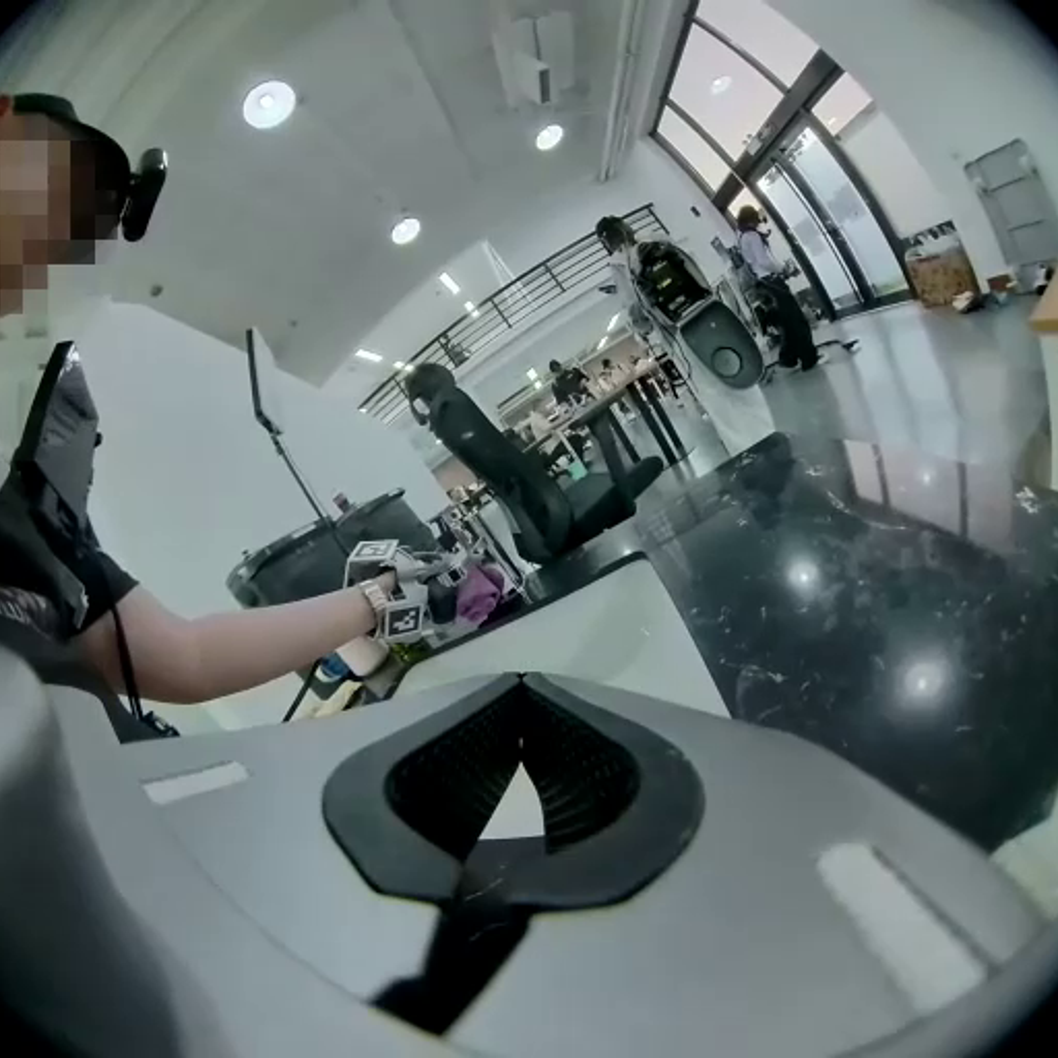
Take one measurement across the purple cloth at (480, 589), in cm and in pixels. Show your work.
Real span ~ 9.2 cm
Opposite edges: (474, 623), (485, 566)
Span in pixels = sqrt((485 - 474)**2 + (623 - 566)**2) = 58 px
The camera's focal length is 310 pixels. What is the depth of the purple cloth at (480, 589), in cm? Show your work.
Distance = focal length * real span / span in pixels = 310 * 9.2 / 58 = 49.2 cm
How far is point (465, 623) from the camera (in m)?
0.49
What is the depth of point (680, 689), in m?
0.19
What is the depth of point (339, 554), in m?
1.37
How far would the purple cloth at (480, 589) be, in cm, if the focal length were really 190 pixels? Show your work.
Distance = focal length * real span / span in pixels = 190 * 9.2 / 58 = 30.1 cm
